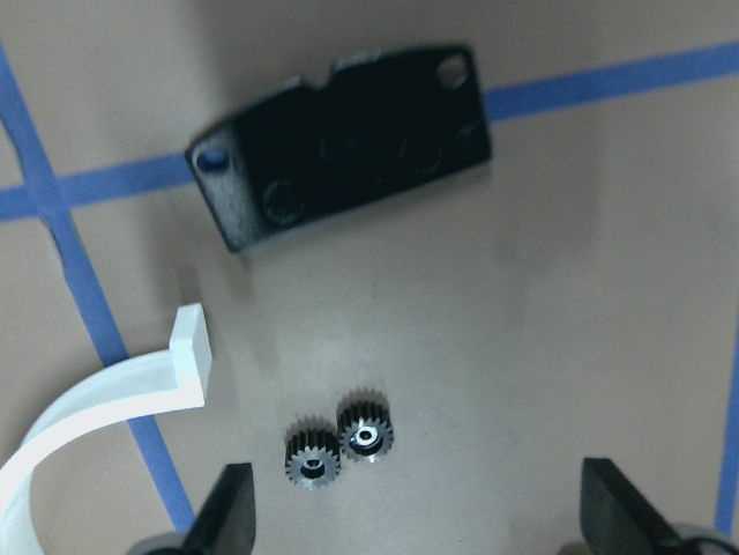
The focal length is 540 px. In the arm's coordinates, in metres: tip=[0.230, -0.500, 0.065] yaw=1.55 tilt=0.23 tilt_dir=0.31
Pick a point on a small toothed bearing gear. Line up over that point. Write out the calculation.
Small toothed bearing gear: at (365, 428)
Spot straight below the gripper: (395, 388)
Error right in the picture ≈ -0.012 m
Error up in the picture ≈ -0.012 m
Picture right, in the arm's axes = (cos(yaw), sin(yaw)) = (cos(1.55), sin(1.55)) = (0.021, 1.000)
Picture up, in the arm's axes = (-sin(yaw), cos(yaw)) = (-1.000, 0.021)
Move = error right · picture right + error up · picture up = -0.012 · (0.021, 1.000) + (-0.012) · (-1.000, 0.021) = (0.012, -0.012) m
Target = tip + move = (0.230, -0.500) + (0.012, -0.012) = (0.242, -0.512) m
Length of the move = √(0.012² + (-0.012)²) = 0.017 m
Lined up to begin with (within 0.02 m)? 0.017 < 0.02, so yes
